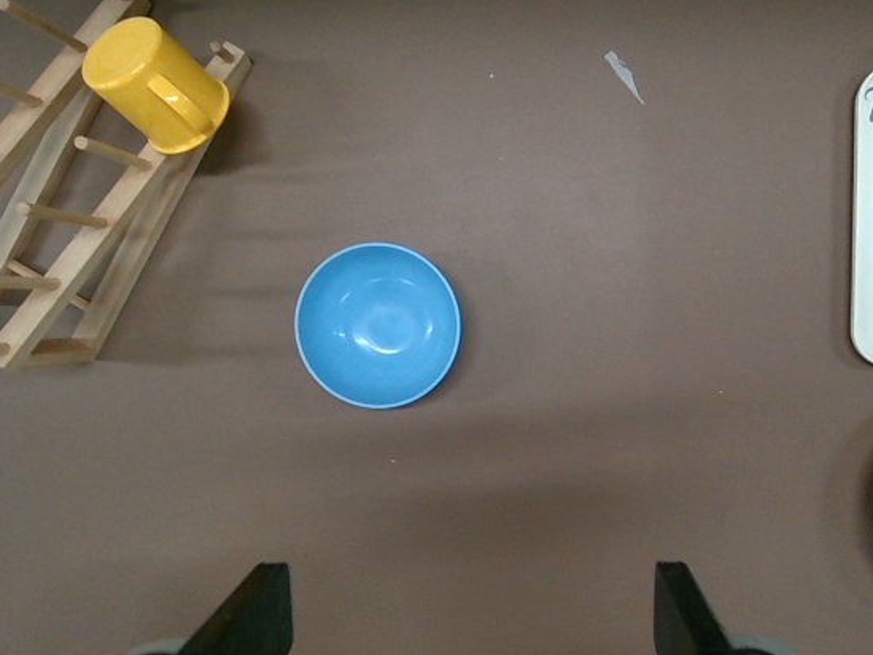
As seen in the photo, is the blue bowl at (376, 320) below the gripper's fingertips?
No.

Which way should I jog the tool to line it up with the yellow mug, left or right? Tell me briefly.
Should be left.

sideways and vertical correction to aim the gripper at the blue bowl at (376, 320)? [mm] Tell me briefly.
Translate 110 mm left and 49 mm up.

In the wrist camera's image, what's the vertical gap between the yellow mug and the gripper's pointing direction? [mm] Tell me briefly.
Nudge it 230 mm up.

